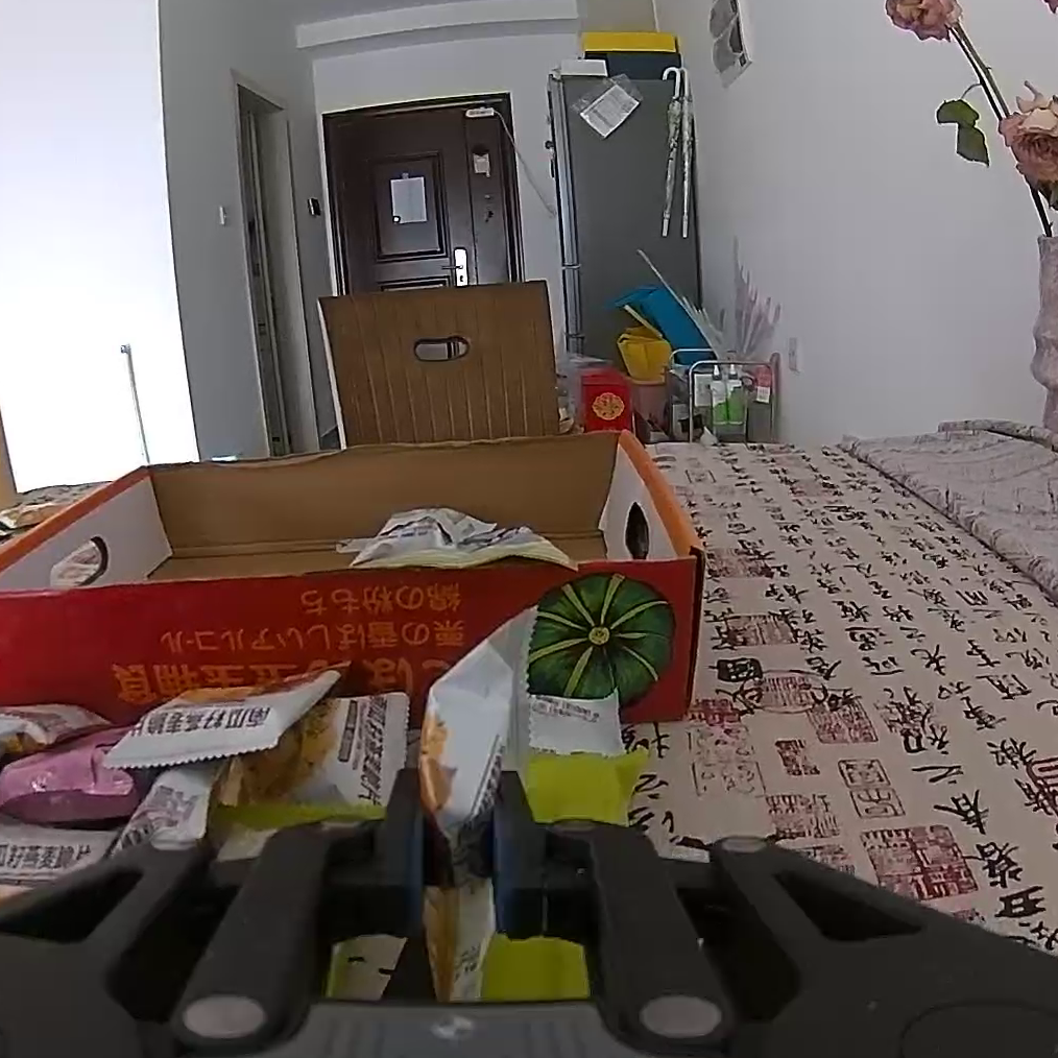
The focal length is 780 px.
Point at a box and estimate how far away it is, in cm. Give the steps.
Pixel: (451, 363)
Endpoints: (332, 372), (554, 357)
Span in pixels = √((554 − 332)² + (372 − 357)²) = 223 px
Physical span ≈ 38.0 cm
Depth = focal length × physical span ÷ span in pixels = 780 × 38.0 ÷ 223 = 132.9 cm
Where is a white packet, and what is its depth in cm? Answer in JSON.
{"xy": [224, 721], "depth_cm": 22.8}
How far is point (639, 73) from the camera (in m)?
2.566
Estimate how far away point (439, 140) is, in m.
4.194
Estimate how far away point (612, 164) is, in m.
2.698
